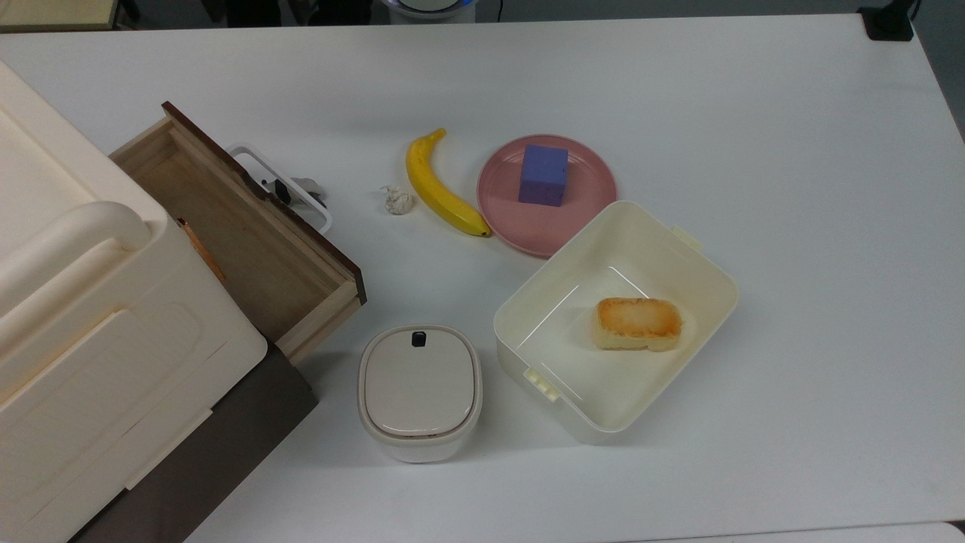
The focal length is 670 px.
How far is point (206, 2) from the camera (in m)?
0.630
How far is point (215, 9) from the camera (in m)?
0.643
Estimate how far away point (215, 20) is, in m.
0.647
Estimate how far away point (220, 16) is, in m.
0.651
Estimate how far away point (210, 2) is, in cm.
63.6
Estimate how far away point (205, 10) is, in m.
0.645
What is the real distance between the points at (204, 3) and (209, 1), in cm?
0.6
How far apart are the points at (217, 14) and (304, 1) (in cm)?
10.1
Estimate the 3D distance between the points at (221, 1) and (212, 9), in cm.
1.5
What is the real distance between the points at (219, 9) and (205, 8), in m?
0.016
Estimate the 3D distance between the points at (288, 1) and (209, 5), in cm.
8.9
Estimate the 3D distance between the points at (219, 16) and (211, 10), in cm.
1.2
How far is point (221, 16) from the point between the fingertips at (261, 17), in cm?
4.3
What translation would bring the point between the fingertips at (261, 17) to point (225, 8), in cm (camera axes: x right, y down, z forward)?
-4.0, -1.3, 1.2
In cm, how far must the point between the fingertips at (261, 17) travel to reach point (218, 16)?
4.4
